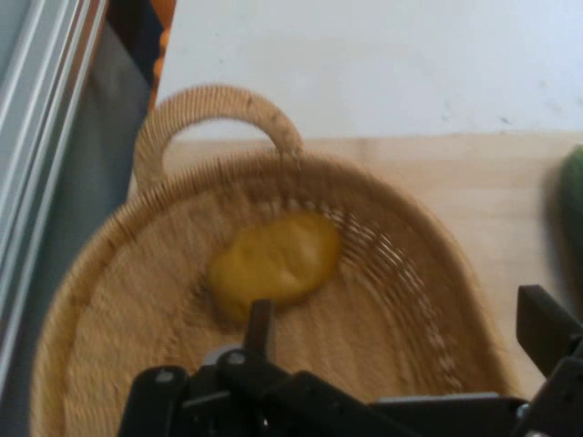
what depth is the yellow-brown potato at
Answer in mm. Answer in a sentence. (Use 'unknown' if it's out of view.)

The yellow-brown potato appears at a camera distance of 351 mm.

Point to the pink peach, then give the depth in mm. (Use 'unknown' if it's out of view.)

unknown

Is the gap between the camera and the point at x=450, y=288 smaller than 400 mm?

Yes

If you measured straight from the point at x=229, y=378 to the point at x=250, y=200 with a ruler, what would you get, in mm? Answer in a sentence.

The 3D distance between the point at x=229, y=378 and the point at x=250, y=200 comes to 276 mm.

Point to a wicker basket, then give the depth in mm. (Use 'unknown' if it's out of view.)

x=137, y=300, 385 mm

